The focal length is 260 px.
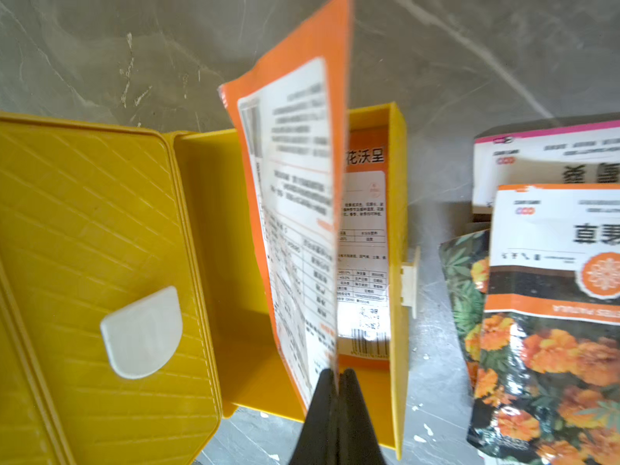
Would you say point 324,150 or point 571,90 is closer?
point 324,150

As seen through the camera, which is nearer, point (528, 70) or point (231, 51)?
point (528, 70)

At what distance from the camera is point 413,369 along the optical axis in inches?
8.14

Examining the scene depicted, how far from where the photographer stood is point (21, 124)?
104 millimetres

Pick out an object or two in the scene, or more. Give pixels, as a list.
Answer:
- drawer (397, 241)

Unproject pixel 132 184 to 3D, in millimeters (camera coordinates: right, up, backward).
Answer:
(-87, 22, -137)

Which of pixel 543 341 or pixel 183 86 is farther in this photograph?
pixel 183 86

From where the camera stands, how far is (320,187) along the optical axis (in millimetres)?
80

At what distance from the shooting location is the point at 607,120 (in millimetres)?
125

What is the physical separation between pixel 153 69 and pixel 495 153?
11.19 inches

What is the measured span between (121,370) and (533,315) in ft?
0.720

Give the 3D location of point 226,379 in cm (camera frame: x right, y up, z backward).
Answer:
(-6.9, -11.6, -22.6)

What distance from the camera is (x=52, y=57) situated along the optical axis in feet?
0.986

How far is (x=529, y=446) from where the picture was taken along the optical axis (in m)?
0.163

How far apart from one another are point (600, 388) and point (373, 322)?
0.139 metres

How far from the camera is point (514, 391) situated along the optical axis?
0.520 ft

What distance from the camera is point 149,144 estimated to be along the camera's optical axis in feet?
0.472

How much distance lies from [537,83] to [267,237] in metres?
0.166
